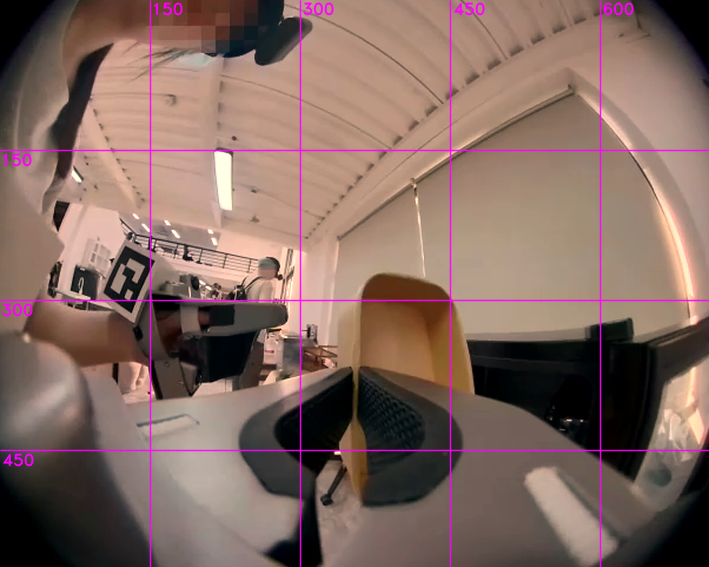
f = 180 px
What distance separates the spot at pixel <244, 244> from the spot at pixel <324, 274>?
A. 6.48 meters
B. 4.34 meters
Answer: A
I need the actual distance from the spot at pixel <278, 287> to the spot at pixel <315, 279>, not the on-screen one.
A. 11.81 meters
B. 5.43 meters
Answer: B
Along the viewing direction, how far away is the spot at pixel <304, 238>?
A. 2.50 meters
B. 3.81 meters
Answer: B
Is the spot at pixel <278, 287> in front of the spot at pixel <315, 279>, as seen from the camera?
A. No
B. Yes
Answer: A
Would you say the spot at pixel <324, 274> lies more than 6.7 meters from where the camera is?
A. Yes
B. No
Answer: B
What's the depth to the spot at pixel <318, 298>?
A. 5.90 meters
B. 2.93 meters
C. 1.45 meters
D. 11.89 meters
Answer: B
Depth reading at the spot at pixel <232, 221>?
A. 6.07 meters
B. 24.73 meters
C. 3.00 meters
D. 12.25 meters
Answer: C
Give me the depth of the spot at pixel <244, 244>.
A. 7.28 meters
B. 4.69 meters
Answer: A
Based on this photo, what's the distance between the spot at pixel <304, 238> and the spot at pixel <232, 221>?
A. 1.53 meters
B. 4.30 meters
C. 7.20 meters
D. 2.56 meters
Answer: A
